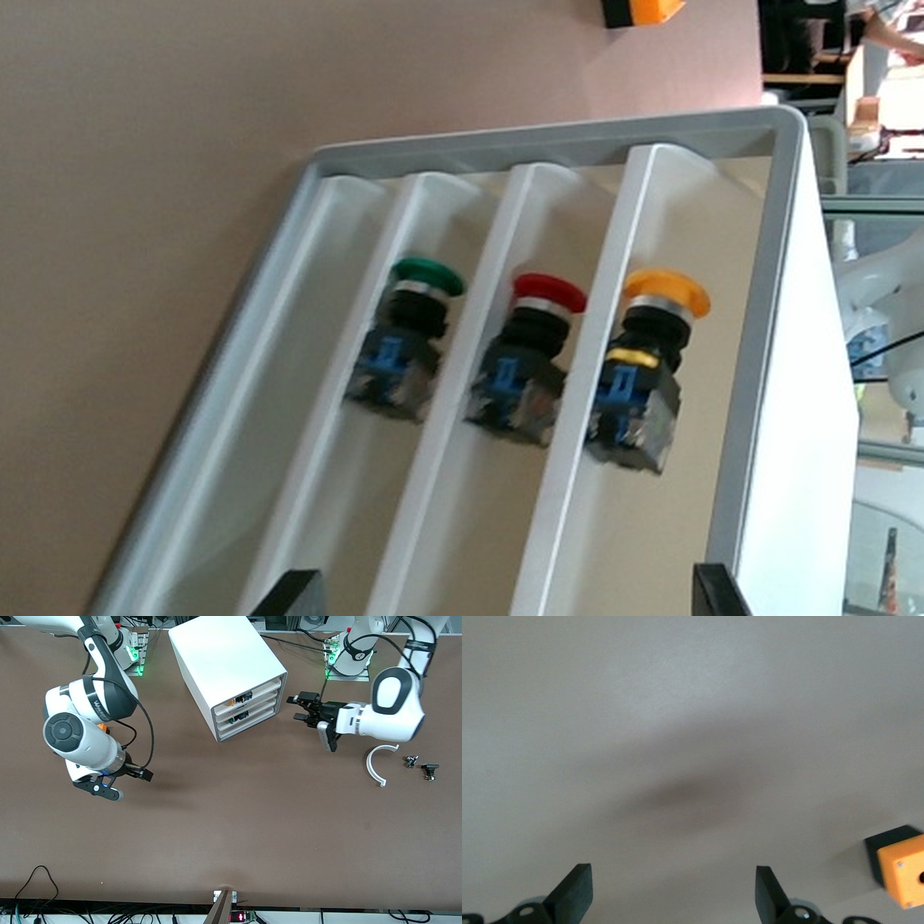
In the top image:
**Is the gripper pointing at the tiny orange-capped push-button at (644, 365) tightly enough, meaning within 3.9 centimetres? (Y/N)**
N.

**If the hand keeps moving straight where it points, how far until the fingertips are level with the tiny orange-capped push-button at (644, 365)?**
13.5 centimetres.

